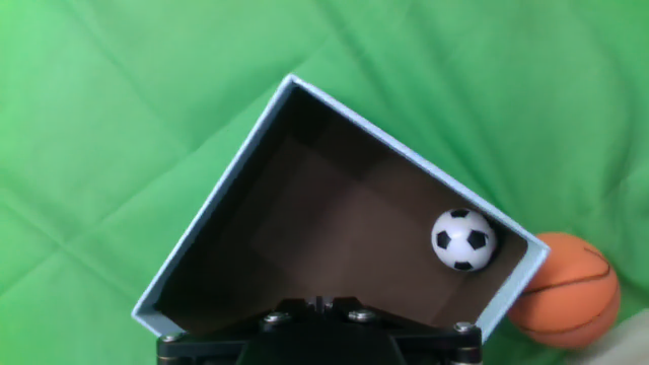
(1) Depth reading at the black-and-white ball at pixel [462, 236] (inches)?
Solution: 10
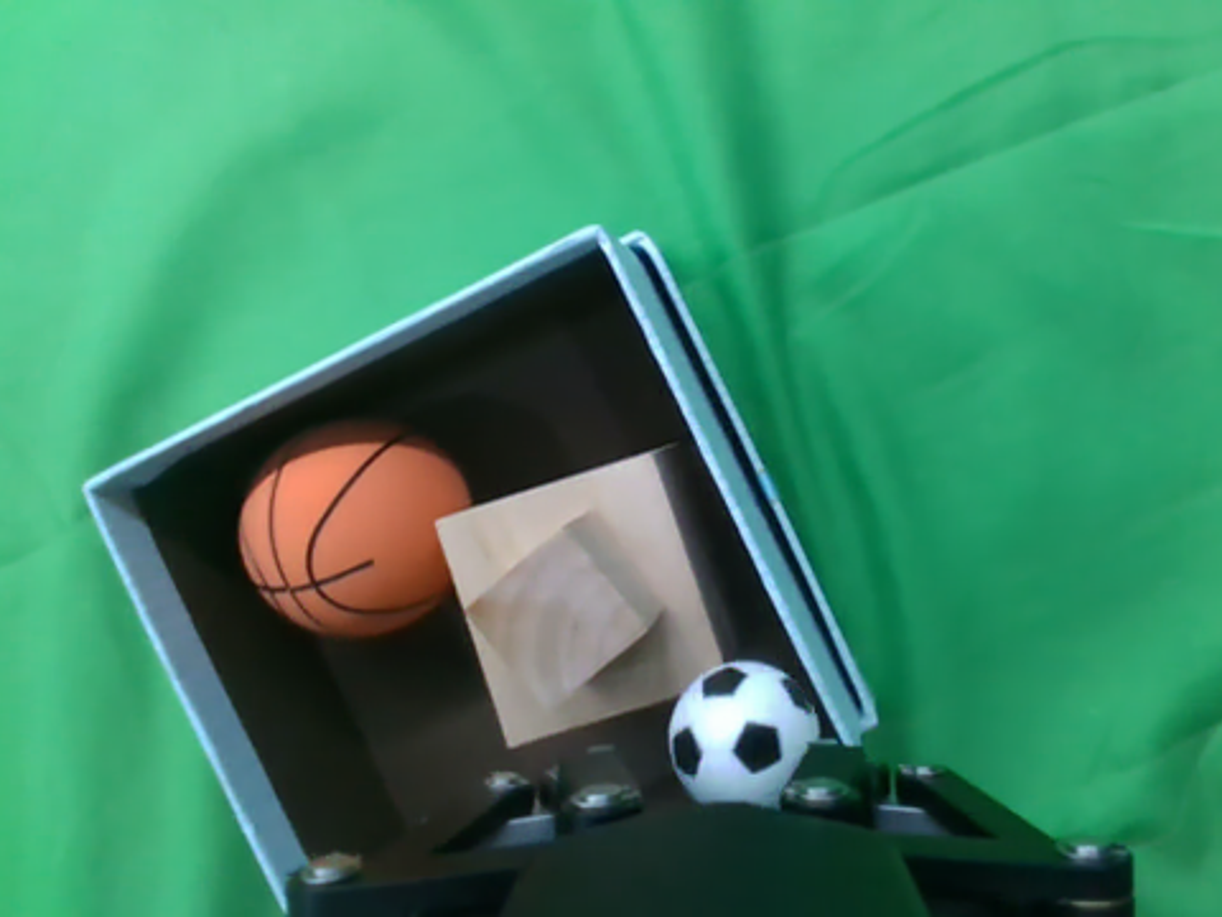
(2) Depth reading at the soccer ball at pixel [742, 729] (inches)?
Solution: 10
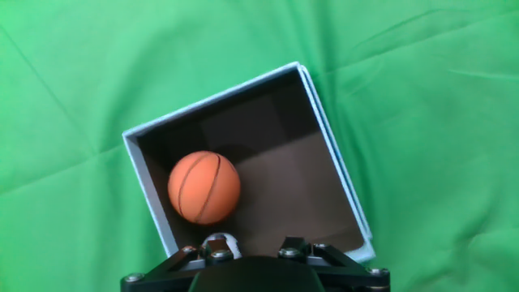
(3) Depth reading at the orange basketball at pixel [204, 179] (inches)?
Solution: 11
